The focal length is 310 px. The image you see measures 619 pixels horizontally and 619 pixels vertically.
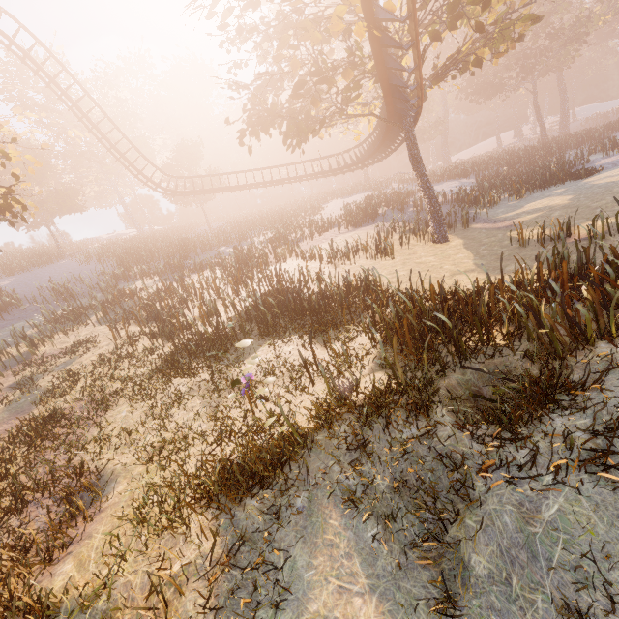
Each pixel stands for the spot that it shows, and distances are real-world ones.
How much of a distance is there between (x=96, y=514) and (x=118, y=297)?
619 inches

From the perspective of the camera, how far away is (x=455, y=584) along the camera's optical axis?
391cm

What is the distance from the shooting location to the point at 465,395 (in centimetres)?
636

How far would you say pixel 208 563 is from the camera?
434 cm

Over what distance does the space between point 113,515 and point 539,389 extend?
7.57m

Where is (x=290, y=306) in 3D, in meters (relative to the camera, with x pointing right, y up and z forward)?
(-0.77, 0.14, 12.62)

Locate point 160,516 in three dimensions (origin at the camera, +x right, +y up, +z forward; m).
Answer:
(-2.40, -3.33, 4.97)

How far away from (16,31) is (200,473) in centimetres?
3349

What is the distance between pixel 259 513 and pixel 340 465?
1.49 metres

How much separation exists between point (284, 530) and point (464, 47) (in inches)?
889

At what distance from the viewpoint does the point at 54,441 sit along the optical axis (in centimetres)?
824

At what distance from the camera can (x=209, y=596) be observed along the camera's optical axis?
379 centimetres

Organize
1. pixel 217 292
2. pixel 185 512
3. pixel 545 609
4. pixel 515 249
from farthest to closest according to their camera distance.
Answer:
1. pixel 217 292
2. pixel 515 249
3. pixel 185 512
4. pixel 545 609

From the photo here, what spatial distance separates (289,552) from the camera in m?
4.62

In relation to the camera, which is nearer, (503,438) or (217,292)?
(503,438)

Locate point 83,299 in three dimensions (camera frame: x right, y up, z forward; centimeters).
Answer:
(-1508, 68, 2067)

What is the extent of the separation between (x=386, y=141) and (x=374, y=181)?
90.2ft

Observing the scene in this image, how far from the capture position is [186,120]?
60375mm

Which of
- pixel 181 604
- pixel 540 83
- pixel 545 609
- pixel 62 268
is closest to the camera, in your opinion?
pixel 545 609

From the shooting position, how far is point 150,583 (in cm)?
440

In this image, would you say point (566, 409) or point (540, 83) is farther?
point (540, 83)

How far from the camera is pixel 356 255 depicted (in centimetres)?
1723

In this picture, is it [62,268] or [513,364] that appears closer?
[513,364]
